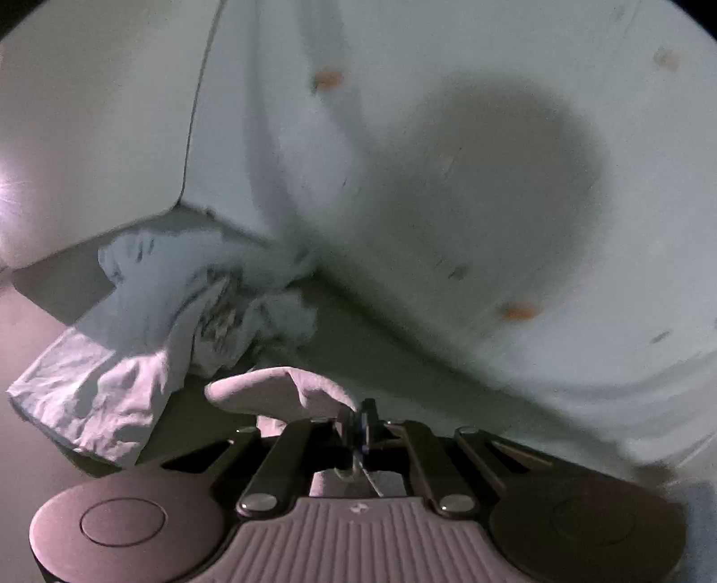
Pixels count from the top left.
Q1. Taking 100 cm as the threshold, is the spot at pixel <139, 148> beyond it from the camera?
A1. No.

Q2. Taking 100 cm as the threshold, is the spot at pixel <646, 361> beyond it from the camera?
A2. No.

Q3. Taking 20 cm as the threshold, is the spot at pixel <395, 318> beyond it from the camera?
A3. Yes.

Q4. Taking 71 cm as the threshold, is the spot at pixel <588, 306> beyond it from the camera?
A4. No.

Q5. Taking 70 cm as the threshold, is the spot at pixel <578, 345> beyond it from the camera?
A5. No.

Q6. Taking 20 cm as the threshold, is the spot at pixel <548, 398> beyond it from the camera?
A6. Yes.

